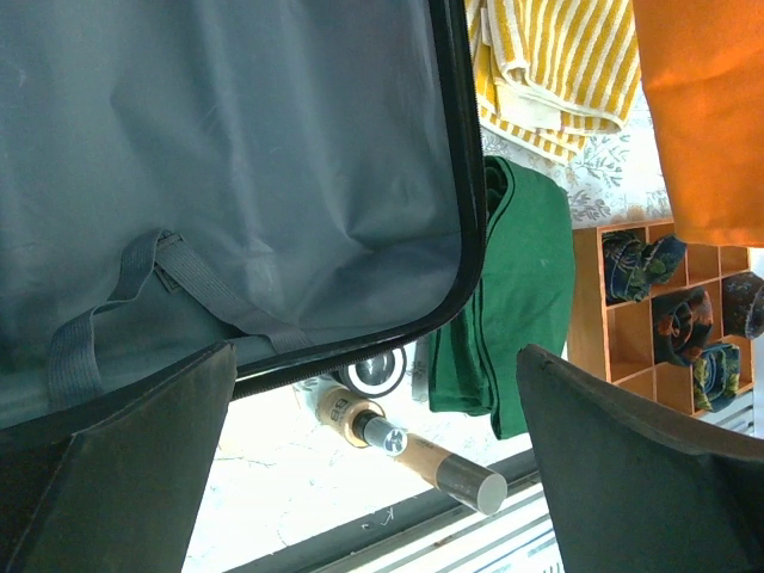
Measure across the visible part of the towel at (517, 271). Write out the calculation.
Real size ~ 23.7 cm
Opposite edges: (474, 414), (547, 178)
Apparent size = sqrt((547 - 474)**2 + (414 - 178)**2) = 247 px
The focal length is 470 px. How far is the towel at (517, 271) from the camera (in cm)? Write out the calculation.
Depth = focal length * real size / apparent size = 470 * 23.7 / 247 = 45.1 cm
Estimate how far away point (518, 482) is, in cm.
51.3
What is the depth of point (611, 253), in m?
0.502
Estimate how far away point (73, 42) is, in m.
0.285
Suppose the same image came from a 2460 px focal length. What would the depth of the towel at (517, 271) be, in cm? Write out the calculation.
Depth = focal length * real size / apparent size = 2460 * 23.7 / 247 = 236.0 cm
